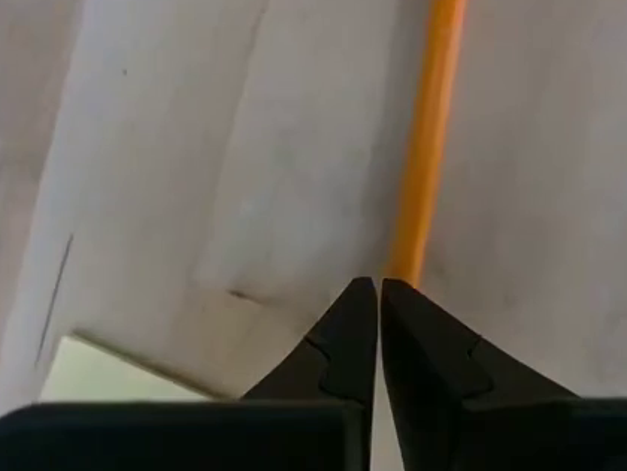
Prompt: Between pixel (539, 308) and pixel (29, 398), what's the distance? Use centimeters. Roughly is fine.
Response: 13

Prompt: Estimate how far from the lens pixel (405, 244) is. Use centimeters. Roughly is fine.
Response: 11

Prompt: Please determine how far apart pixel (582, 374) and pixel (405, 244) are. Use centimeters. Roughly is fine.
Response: 5

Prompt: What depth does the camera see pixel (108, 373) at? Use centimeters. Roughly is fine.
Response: 13

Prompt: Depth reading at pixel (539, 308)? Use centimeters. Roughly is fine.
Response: 11

